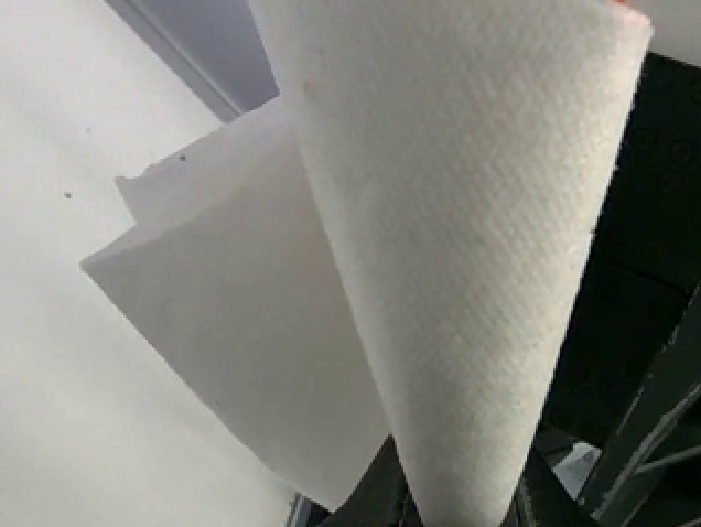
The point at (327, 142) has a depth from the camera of 8 cm.
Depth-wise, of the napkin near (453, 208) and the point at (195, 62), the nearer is the napkin near (453, 208).
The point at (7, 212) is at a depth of 47 cm.
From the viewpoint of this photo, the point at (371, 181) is 8 cm away.
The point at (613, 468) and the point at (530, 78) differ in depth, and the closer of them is the point at (530, 78).
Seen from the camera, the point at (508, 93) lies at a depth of 7 cm.
